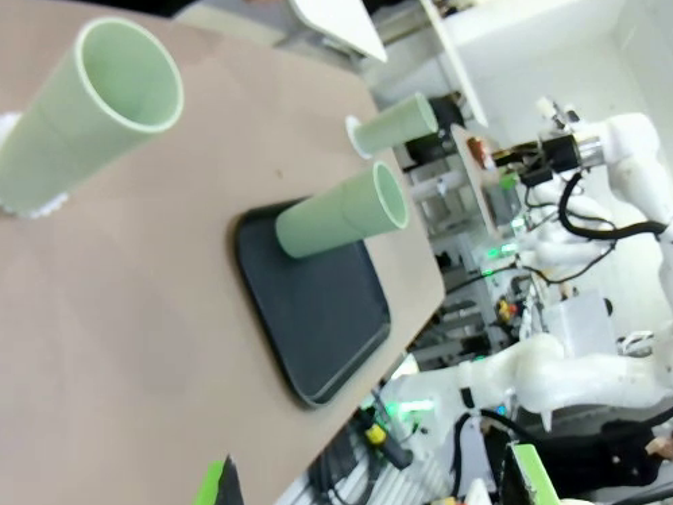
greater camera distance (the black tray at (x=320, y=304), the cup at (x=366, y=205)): black tray
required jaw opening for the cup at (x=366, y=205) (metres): 0.069
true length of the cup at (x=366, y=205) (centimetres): 17.3
